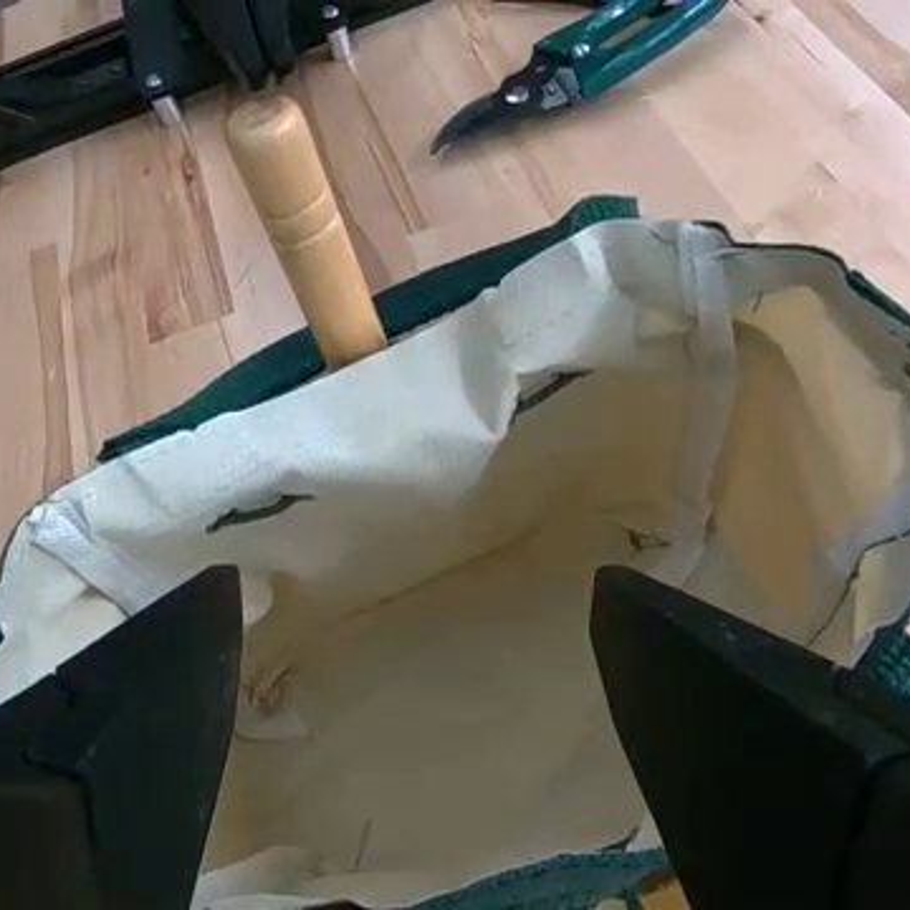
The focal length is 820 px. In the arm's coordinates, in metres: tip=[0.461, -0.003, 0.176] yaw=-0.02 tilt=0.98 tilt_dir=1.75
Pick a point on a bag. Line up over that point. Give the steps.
Bag: at (655, 400)
Where the gripper would land: (552, 819)
Error right in the image ≈ 0.044 m
Error up in the image ≈ 0.081 m
Image right, in the arm's axes = (cos(yaw), sin(yaw)) = (cos(-0.02), sin(-0.02)) = (1.000, -0.020)
Image up, in the arm's axes = (-sin(yaw), cos(yaw)) = (0.020, 1.000)
Move = error right × image right + error up × image up = 0.044 × (1.000, -0.020) + 0.081 × (0.020, 1.000) = (0.046, 0.080) m
Target = tip + move = (0.461, -0.003) + (0.046, 0.080) = (0.507, 0.077) m
Distance to move = √(0.046² + 0.080²) = 0.092 m
Lined up to begin with (within 0.02 m)? 0.092 ≥ 0.02, so no
